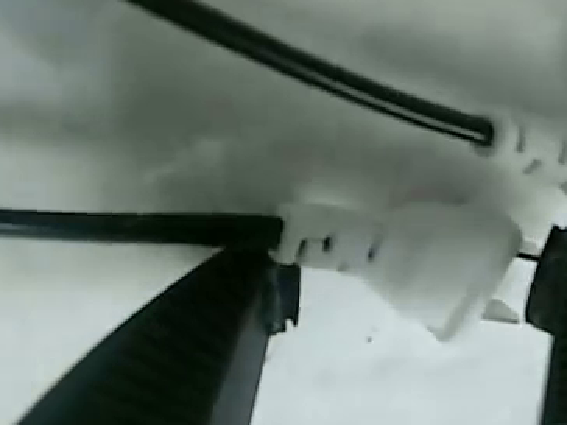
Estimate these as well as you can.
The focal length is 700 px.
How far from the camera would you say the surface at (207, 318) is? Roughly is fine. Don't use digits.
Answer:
Four inches.
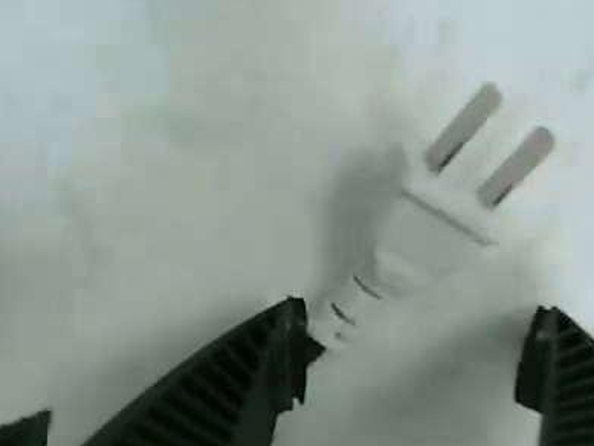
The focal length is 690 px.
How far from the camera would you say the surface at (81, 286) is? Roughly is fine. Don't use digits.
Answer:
Six inches.
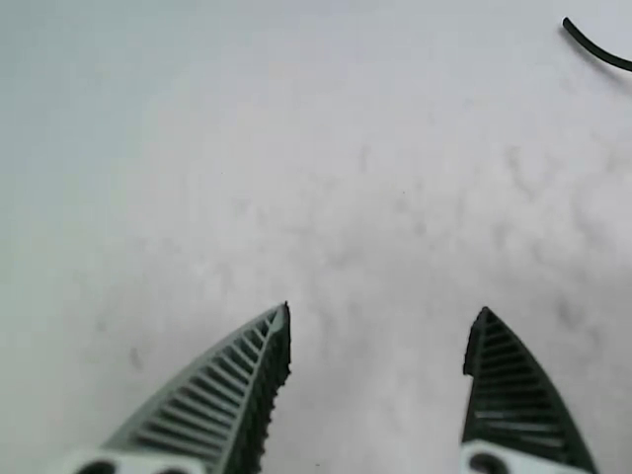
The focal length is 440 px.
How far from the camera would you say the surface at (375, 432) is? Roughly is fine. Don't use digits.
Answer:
Six inches.
